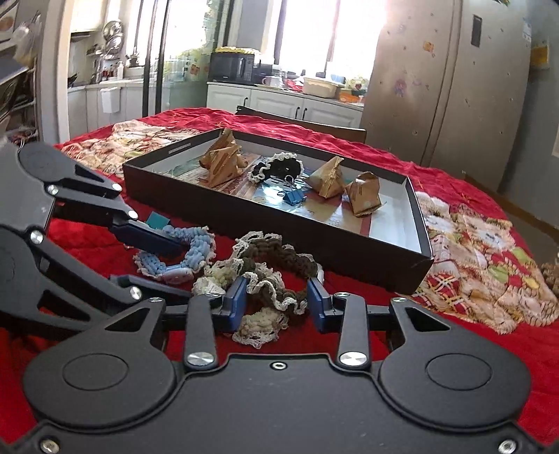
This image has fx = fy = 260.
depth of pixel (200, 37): 1.837 metres
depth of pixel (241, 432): 0.034 metres
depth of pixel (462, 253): 0.261 metres
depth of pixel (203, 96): 2.193 metres
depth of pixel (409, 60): 1.054 metres
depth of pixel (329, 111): 1.715 metres
